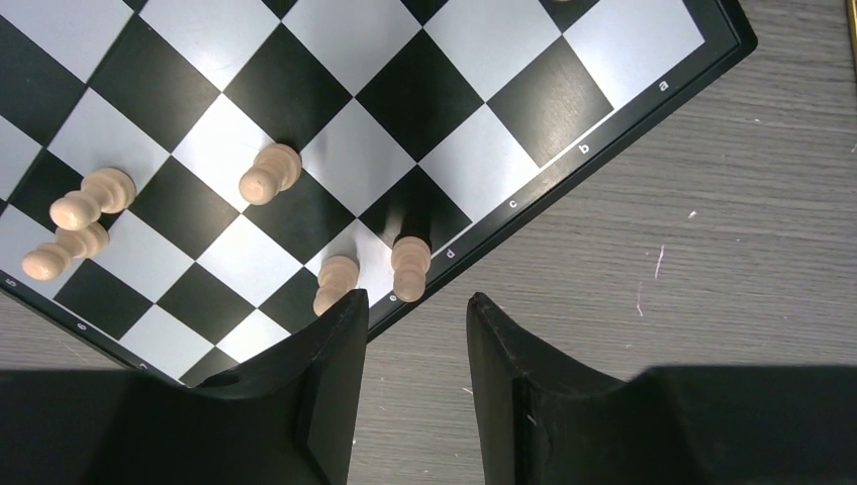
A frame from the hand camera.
<question>is it lined up with the square black-and-pale-grey checked chessboard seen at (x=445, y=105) within 2.2 centimetres or not
(yes/no)</question>
<answer>no</answer>
<question>what's the forward distance to the square black-and-pale-grey checked chessboard from the fingertips along the tool axis
Report lengths in cm. Just the number.</question>
<answer>5.0</answer>
<question>Does the pale beige pawn seen at (x=105, y=196) appear on the left or right relative to the tool tip?</question>
<answer>left</answer>
<question>how far in front of the tool tip is the pale beige pawn seen at (x=105, y=196), along the approach
Report lengths in cm. Just the number.</question>
<answer>3.0</answer>
